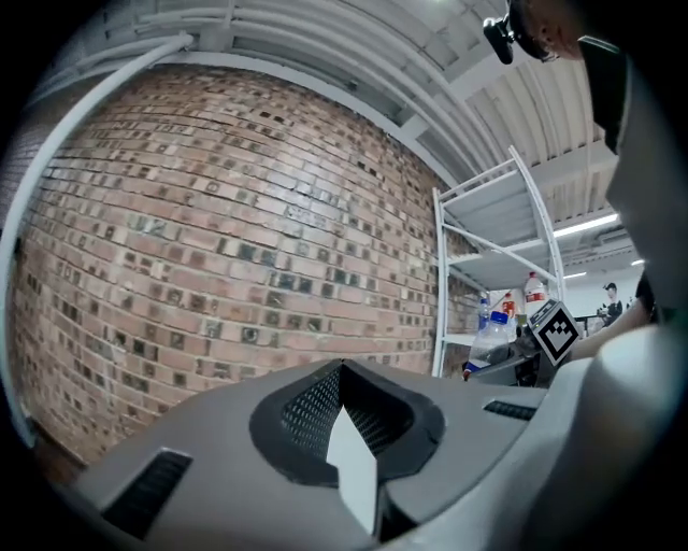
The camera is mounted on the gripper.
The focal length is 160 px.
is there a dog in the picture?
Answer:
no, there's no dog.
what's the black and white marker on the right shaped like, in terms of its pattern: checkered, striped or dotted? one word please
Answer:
checkered
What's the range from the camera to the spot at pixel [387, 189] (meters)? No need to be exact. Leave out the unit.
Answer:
0.82
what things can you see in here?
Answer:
a brick wall, a white metal shelf, some plastic bottles, a black and white marker, pipes and a person.
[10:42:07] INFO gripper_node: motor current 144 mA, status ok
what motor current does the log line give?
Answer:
the log gives a motor current of 144 mA.
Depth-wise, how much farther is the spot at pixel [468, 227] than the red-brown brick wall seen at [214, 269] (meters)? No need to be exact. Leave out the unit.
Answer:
0.73
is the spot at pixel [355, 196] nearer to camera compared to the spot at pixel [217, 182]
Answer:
no
